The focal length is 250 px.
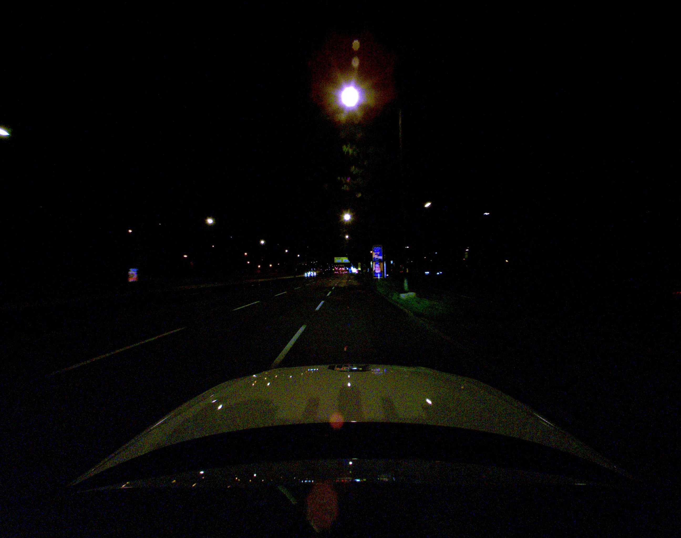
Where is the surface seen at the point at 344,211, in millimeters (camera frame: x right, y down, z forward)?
(-55, -3808, 17683)

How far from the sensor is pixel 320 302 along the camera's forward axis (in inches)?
479

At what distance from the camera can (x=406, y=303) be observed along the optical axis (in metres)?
10.3

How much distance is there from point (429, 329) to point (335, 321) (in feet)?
8.73

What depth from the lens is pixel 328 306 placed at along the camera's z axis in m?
10.8

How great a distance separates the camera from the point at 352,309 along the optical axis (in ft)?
32.8

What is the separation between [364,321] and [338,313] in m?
1.61

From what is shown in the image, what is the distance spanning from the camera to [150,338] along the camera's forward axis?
5620 millimetres

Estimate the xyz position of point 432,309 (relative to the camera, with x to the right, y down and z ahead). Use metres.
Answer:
(2.85, 1.37, 8.36)

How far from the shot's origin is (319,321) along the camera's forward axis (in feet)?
24.4

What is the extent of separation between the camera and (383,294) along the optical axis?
49.5 feet

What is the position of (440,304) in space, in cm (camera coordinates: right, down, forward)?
(328, 125, 879)

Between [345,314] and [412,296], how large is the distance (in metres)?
2.81

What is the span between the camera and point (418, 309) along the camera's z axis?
8.90 metres

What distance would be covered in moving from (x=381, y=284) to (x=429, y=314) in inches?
475

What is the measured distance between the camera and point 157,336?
5783 millimetres
